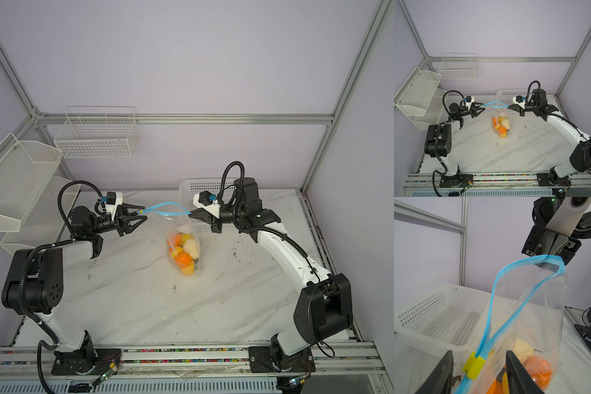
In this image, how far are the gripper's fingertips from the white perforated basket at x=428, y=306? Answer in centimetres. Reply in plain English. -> Measured at the fingertips, my distance to the white perforated basket at x=428, y=306 is 43.4 cm.
